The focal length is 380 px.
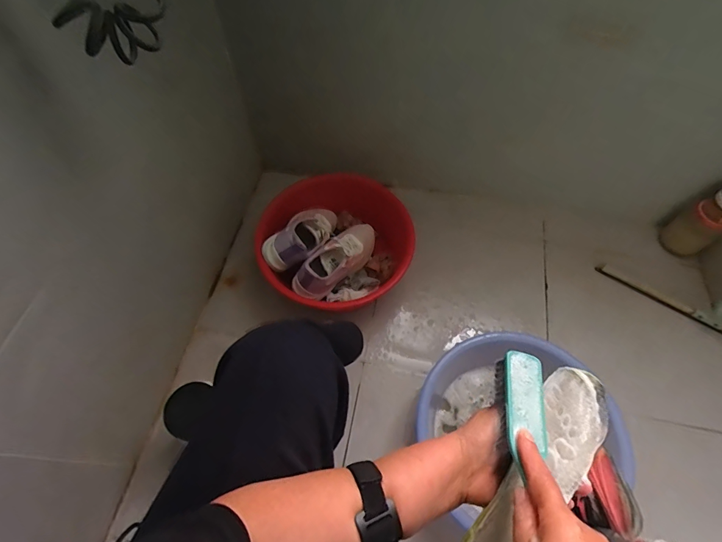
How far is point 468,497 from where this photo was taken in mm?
352

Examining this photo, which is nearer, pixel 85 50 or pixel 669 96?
pixel 85 50

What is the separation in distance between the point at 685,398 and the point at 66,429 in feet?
3.89

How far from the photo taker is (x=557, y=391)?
41.1 centimetres

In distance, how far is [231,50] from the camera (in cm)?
83.3

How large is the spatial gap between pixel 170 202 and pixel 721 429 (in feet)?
4.46

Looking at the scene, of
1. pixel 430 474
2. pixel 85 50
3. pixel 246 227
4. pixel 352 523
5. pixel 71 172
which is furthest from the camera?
pixel 246 227

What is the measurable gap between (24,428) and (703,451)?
115.7 cm

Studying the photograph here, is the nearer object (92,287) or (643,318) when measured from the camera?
(92,287)

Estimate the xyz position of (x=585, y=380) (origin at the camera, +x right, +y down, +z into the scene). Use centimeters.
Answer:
(25.0, 12.2, 42.7)

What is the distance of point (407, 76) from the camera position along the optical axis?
0.88 meters

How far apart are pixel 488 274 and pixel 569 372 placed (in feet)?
1.97

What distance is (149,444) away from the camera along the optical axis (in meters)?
0.80

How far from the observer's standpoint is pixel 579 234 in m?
0.98

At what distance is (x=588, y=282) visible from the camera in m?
0.93

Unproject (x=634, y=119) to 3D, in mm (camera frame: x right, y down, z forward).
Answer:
(653, -362, 915)

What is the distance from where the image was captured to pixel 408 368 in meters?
0.83

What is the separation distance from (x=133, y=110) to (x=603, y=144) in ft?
3.42

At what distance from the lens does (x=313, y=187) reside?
91.7cm

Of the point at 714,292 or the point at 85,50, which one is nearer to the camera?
the point at 85,50

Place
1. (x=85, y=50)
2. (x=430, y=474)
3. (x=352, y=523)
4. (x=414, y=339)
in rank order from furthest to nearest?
(x=414, y=339) → (x=85, y=50) → (x=430, y=474) → (x=352, y=523)

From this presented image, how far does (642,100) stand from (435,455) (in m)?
0.97

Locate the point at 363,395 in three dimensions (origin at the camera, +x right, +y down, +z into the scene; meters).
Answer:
(0.006, 0.259, 0.798)
